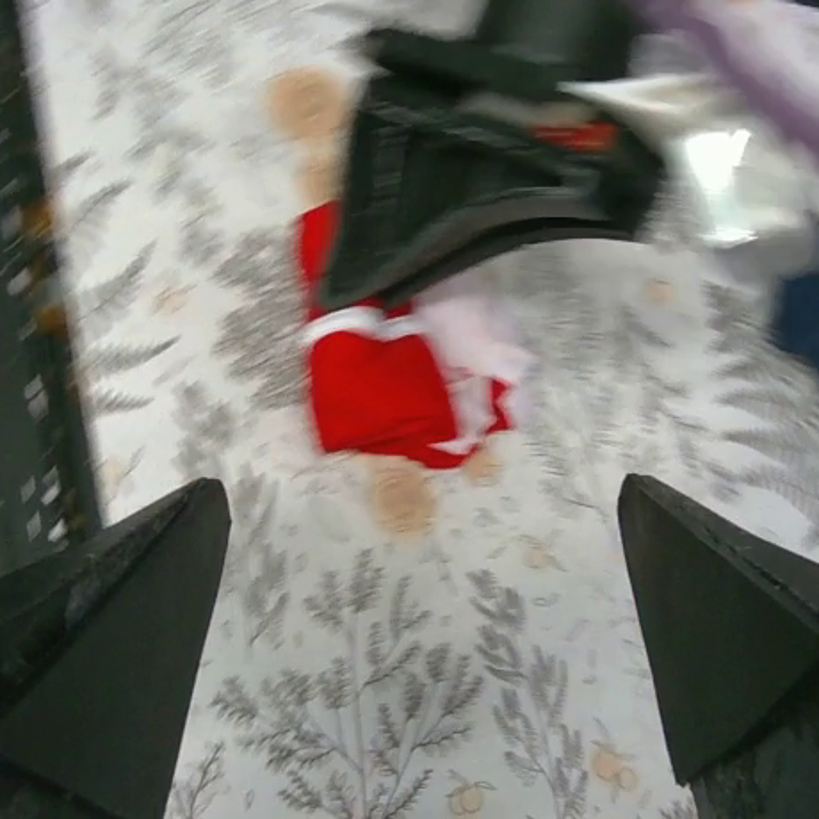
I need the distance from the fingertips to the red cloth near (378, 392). ~14.3 cm
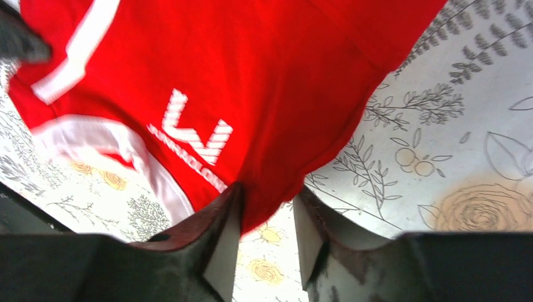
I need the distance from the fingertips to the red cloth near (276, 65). ~6.4 cm
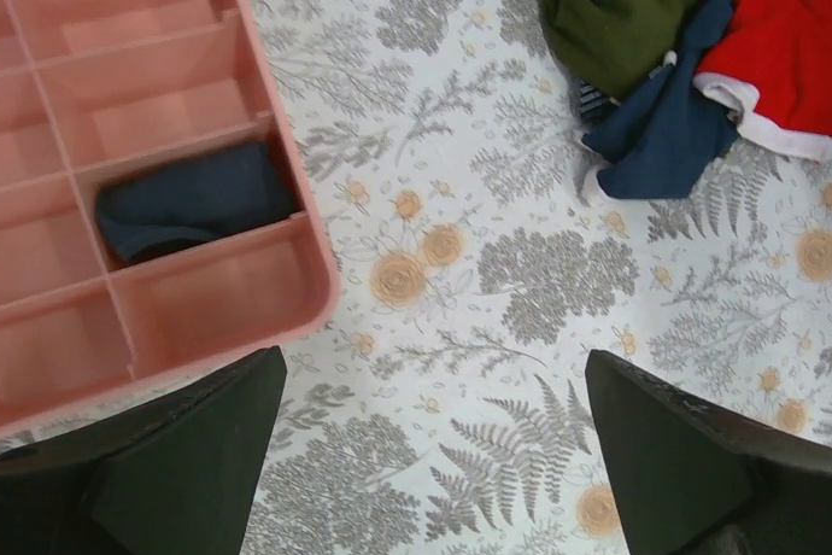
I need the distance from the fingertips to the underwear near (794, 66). ~42.3 cm
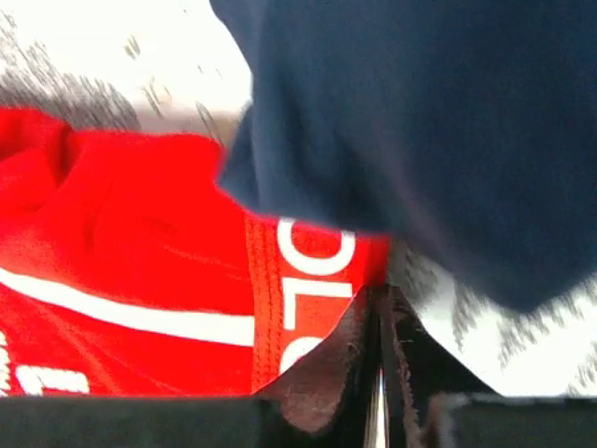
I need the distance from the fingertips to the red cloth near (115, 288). ~7.6 cm
